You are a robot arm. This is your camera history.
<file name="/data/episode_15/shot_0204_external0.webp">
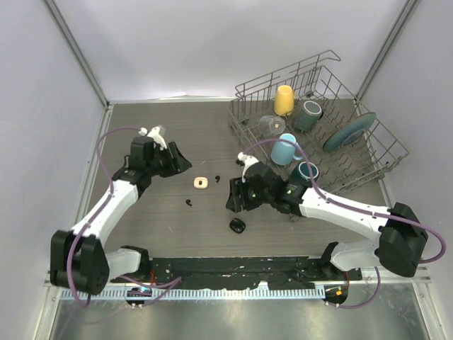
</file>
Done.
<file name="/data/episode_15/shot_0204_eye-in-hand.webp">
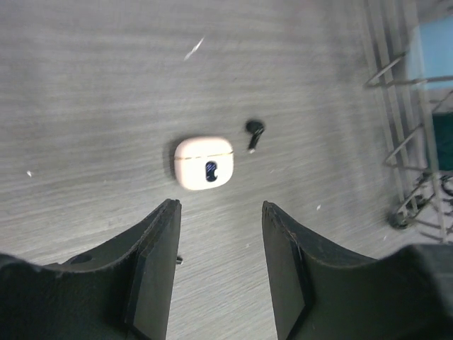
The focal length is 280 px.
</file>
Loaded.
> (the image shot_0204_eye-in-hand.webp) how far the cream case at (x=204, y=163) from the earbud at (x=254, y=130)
The segment joining the cream case at (x=204, y=163) and the earbud at (x=254, y=130) has a length of 6.9 centimeters.
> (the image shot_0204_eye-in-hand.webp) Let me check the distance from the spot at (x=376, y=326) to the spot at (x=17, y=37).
Measured in 3D, the distance from the spot at (x=376, y=326) to the spot at (x=17, y=37) is 23.2 centimeters.
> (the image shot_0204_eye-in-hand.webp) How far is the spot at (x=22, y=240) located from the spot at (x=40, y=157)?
distance from the spot at (x=22, y=240) to the spot at (x=40, y=157) is roughly 5.9 centimeters
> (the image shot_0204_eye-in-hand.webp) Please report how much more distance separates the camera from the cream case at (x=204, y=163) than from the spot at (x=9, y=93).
Seen from the camera, the cream case at (x=204, y=163) lies further off than the spot at (x=9, y=93) by about 5.5 centimeters.
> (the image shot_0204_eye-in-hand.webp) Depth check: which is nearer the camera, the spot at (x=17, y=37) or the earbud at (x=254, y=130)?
From the camera's viewpoint, the closer of the spot at (x=17, y=37) and the earbud at (x=254, y=130) is the spot at (x=17, y=37).
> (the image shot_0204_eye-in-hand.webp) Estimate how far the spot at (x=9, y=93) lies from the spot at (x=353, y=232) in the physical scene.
The distance of the spot at (x=353, y=232) from the spot at (x=9, y=93) is about 41.9 centimeters.
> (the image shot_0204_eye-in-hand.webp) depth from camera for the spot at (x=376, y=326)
The distance from the camera to the spot at (x=376, y=326) is 4.3 centimeters.
